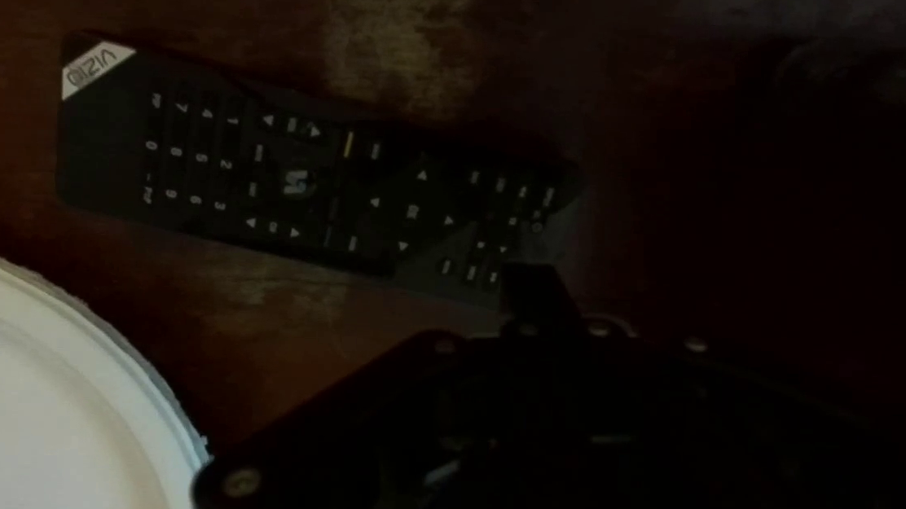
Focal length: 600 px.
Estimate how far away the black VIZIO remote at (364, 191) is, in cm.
18.9
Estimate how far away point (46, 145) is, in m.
0.21
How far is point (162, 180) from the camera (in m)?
0.19
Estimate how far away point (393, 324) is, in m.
0.24
